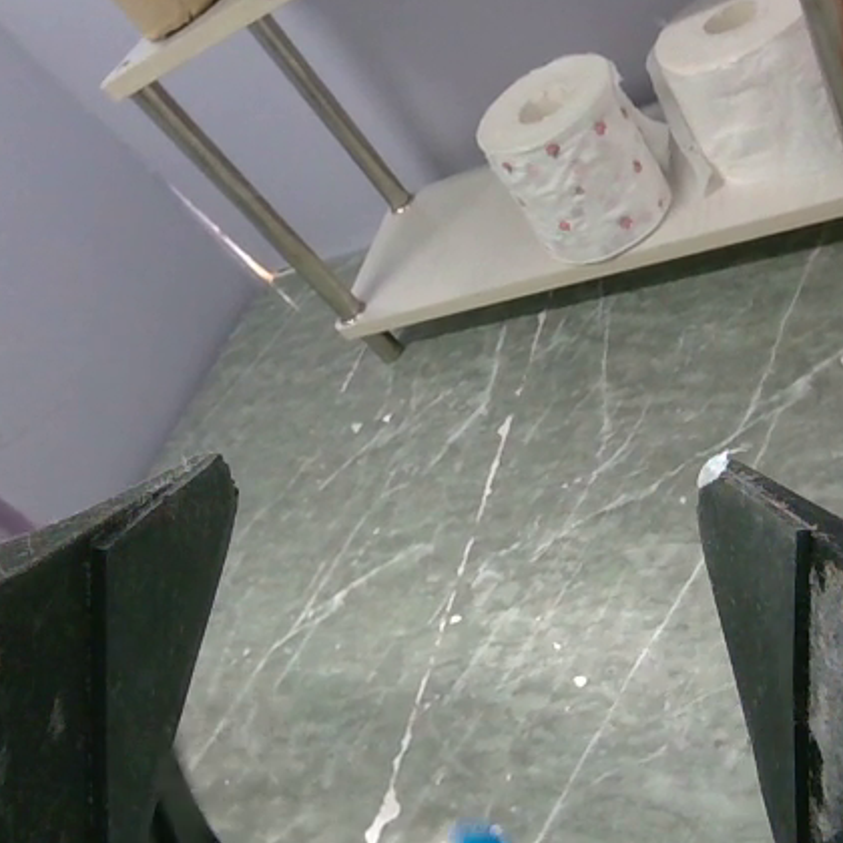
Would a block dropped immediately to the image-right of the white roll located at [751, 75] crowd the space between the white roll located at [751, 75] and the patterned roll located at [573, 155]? no
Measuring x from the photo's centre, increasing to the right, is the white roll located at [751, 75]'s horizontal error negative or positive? positive
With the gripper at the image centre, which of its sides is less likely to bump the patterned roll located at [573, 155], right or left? left
